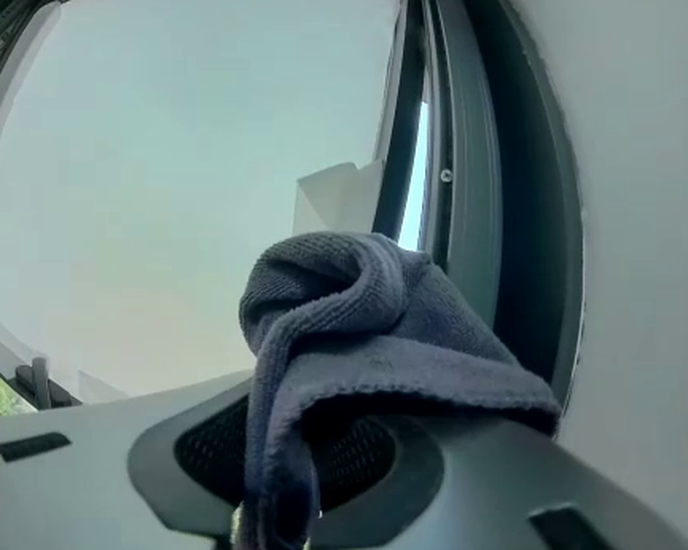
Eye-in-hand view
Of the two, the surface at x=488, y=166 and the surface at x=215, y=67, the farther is the surface at x=215, y=67.
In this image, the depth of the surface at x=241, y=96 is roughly 0.240 m.
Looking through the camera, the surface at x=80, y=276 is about 0.203 m away.
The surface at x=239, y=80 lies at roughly 0.238 m from the camera.
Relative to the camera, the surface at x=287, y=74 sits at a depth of 0.249 m.
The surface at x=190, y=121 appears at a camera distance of 0.229 m.
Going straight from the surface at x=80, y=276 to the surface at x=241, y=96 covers 0.325 m.
